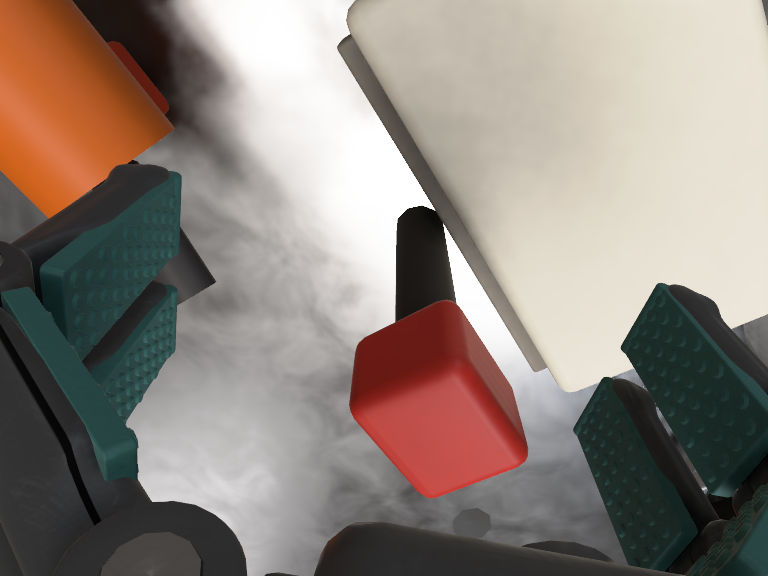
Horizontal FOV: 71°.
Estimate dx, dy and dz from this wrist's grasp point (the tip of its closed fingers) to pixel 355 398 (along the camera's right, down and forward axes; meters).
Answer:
(-0.013, 0.025, 0.021)

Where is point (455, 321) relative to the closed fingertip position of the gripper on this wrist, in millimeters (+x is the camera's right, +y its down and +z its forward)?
(17, 3, 26)

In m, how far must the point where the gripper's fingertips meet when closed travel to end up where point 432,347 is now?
0.023

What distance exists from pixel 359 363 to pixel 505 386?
1.95 inches

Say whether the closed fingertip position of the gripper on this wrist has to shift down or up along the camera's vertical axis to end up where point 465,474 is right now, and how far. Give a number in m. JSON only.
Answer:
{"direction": "down", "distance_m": 0.051}

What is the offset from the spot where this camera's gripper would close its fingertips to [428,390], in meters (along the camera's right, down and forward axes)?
(0.008, 0.021, 0.013)

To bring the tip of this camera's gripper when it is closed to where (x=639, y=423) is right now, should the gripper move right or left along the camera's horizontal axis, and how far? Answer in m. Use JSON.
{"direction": "right", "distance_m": 0.056}

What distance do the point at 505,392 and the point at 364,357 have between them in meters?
0.047

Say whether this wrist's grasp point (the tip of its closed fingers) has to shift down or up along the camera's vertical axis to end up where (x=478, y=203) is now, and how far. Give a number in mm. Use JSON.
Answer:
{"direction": "up", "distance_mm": 45}

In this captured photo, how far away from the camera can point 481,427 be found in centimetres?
15.5

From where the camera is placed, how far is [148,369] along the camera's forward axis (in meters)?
0.124

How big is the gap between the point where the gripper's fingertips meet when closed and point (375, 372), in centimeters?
3.1

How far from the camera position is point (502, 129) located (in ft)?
0.737

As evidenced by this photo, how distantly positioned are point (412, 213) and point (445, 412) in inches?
5.78

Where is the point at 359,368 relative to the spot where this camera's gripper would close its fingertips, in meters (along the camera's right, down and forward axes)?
(-0.012, 0.018, 0.031)

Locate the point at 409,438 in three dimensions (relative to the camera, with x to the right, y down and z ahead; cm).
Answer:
(0.8, 4.5, 15.9)

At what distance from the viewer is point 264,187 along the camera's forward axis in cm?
36.7

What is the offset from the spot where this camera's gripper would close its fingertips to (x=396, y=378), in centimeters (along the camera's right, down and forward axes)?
(-0.1, 1.9, 1.7)

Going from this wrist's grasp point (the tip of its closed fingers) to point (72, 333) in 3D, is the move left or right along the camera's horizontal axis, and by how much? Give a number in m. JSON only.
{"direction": "left", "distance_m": 0.055}

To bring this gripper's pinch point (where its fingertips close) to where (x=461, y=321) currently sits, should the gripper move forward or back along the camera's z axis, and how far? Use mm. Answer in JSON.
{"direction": "forward", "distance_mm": 29}
